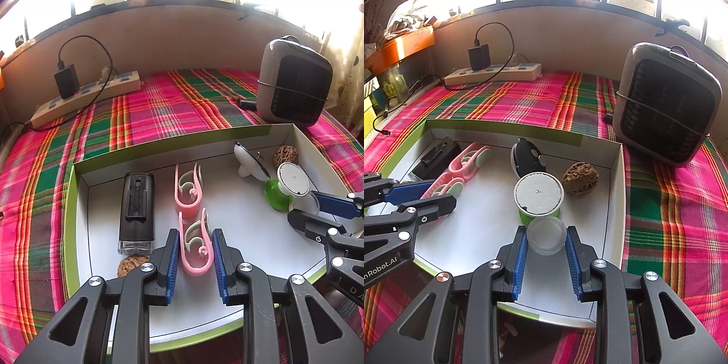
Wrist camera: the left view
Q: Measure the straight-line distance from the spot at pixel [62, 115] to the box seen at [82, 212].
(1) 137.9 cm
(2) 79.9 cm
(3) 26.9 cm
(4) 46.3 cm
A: 3
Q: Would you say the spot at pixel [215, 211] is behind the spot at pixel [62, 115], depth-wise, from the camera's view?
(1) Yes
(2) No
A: 2
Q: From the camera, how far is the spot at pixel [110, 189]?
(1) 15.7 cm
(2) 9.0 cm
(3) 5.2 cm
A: 1
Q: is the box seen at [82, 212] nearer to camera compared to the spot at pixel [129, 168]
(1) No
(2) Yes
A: 2
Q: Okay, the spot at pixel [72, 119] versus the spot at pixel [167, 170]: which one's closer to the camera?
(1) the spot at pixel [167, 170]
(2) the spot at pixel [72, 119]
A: 1
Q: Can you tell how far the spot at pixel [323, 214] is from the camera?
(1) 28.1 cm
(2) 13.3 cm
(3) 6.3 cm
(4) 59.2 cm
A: 2
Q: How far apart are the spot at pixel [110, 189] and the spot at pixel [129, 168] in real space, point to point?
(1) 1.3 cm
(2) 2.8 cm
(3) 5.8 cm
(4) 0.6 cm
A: 2
